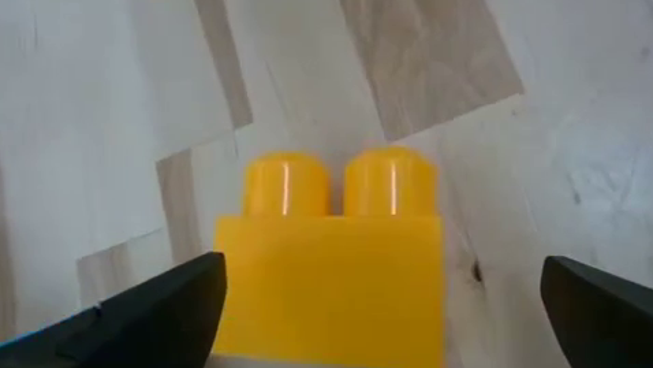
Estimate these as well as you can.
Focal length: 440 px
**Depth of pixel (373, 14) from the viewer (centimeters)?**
16.0 cm.

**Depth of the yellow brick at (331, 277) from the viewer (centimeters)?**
11.5 cm.

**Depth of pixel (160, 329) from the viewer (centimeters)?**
7.8 cm.

